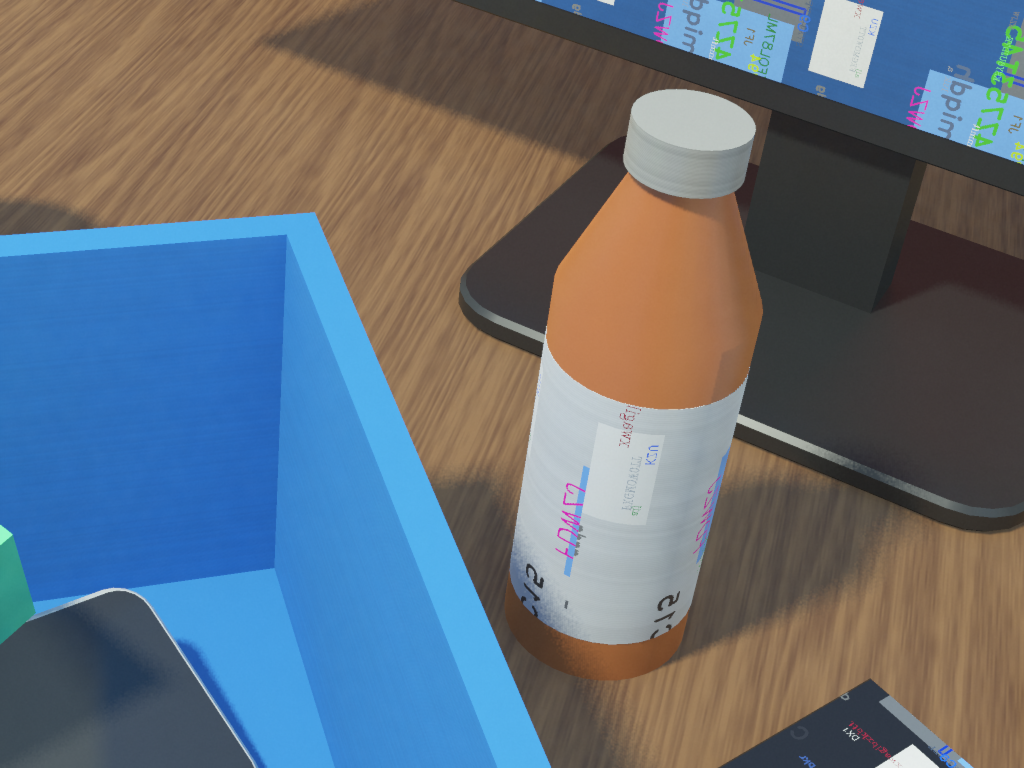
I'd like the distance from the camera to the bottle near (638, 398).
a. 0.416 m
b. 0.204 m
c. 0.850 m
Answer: a. 0.416 m
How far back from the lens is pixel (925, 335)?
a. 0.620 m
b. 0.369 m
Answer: a. 0.620 m
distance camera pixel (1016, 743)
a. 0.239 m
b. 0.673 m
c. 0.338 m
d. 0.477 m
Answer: d. 0.477 m
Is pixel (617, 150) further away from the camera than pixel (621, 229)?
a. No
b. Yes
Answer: b. Yes
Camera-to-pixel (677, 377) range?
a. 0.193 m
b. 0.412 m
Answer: b. 0.412 m
